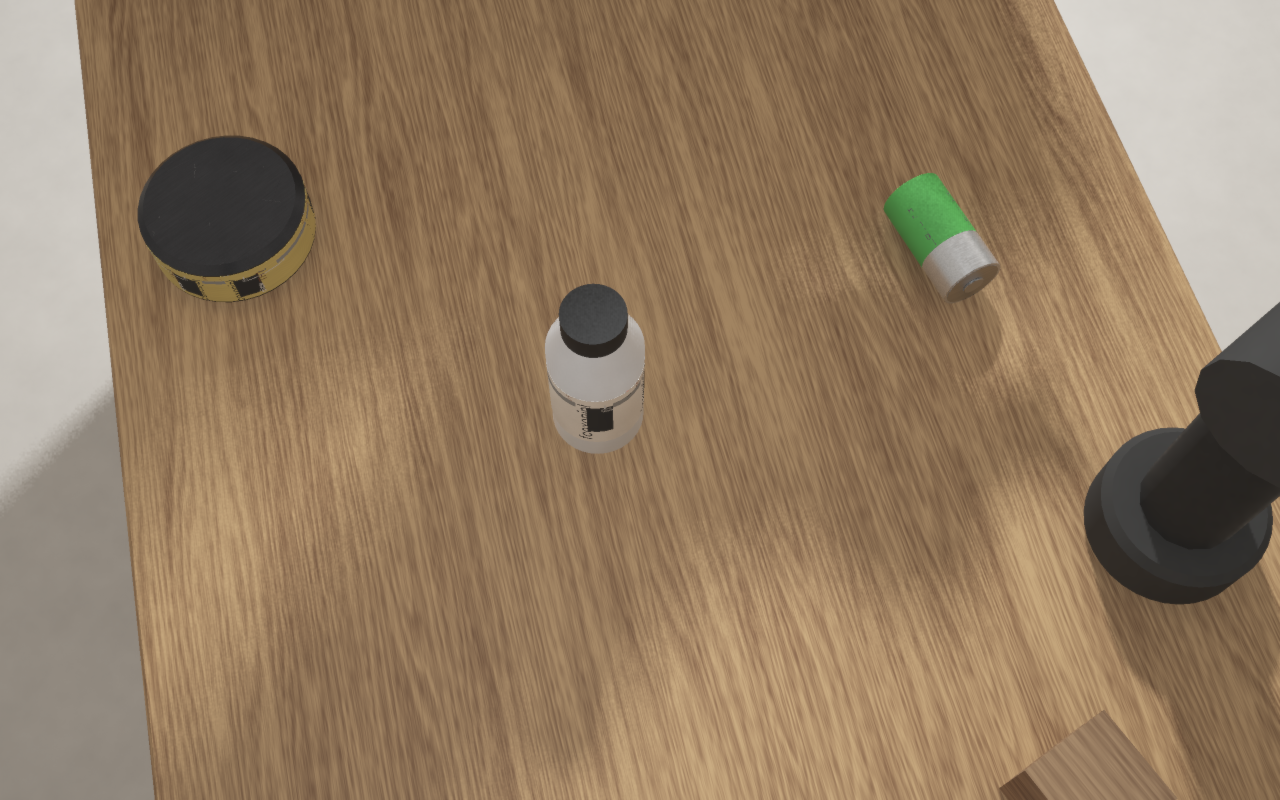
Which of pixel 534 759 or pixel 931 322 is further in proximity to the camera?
pixel 931 322

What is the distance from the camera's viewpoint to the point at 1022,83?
782 mm

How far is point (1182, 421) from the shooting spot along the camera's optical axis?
2.277 feet

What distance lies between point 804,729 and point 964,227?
0.27 meters

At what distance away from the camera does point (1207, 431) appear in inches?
22.17

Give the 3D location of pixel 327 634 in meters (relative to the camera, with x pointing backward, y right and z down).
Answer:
(-0.645, -0.146, 0.109)

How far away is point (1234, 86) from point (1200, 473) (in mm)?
1168

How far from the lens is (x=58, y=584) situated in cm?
132.5

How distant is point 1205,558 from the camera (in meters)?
0.63

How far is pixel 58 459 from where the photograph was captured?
1.38 metres

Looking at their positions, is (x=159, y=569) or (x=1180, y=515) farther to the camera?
(x=159, y=569)

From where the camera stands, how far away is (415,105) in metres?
0.77

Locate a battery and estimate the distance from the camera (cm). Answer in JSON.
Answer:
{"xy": [941, 238], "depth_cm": 70.2}

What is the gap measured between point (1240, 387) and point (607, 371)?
0.26m

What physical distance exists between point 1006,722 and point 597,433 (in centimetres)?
23.0

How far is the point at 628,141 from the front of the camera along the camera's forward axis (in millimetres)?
763

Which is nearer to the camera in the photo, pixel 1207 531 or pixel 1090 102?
pixel 1207 531

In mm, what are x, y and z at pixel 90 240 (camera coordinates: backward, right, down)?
(-1486, -590, -171)
